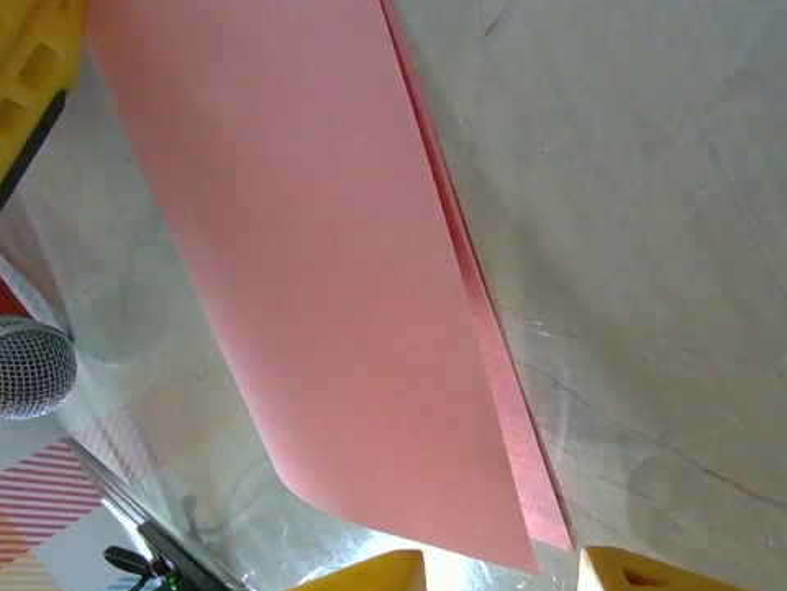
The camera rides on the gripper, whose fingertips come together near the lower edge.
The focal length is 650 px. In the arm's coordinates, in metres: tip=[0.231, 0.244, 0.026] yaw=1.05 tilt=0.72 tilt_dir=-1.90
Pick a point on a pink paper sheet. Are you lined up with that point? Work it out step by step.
Pink paper sheet: at (248, 63)
Where the gripper would land if lowered straight down: (572, 511)
Error right in the image ≈ -0.064 m
Error up in the image ≈ 0.062 m
Image right, in the arm's axes = (cos(yaw), sin(yaw)) = (cos(1.05), sin(1.05)) = (0.498, 0.867)
Image up, in the arm's axes = (-sin(yaw), cos(yaw)) = (-0.867, 0.498)
Move = error right × image right + error up × image up = -0.064 × (0.498, 0.867) + 0.062 × (-0.867, 0.498) = (-0.086, -0.025) m
New position = tip + move = (0.231, 0.244) + (-0.086, -0.025) = (0.145, 0.219) m
Distance to move = √((-0.086)² + (-0.025)²) = 0.090 m
Lined up (within 0.02 m)? 0.090 ≥ 0.02, so no
